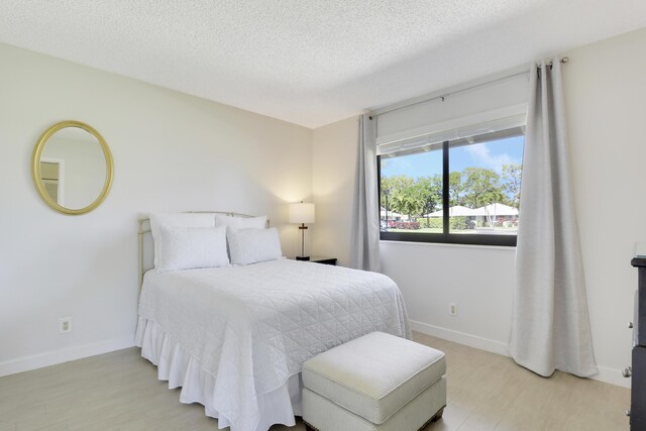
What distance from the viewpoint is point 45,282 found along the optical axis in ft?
8.31

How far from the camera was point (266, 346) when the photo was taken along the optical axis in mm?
1642

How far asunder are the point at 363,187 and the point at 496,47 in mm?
1790

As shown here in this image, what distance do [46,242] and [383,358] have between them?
266cm

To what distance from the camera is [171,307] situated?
2.28 m

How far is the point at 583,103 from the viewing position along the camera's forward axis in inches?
95.9

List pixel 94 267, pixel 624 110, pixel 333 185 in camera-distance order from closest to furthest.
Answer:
pixel 624 110, pixel 94 267, pixel 333 185

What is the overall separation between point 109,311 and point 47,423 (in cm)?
109

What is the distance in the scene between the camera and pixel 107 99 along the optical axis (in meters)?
2.83

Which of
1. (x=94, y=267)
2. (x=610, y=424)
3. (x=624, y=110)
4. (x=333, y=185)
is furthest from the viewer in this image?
(x=333, y=185)

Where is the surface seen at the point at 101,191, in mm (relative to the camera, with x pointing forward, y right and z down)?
(2768, -1885, -206)

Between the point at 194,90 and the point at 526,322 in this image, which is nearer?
the point at 526,322

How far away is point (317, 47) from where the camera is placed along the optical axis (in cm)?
243

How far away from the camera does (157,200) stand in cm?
309

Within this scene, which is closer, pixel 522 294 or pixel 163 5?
pixel 163 5

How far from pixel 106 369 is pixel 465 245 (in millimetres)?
3155

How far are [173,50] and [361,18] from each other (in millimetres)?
1431

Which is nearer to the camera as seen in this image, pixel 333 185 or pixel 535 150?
pixel 535 150

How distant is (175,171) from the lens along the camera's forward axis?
320 cm

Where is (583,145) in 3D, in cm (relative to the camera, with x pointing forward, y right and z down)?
(243, 195, -52)

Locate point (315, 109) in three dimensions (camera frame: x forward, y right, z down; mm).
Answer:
(3734, -87, -1217)

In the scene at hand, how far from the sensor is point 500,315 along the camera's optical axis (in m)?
2.82

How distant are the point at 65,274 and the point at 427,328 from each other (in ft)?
10.7
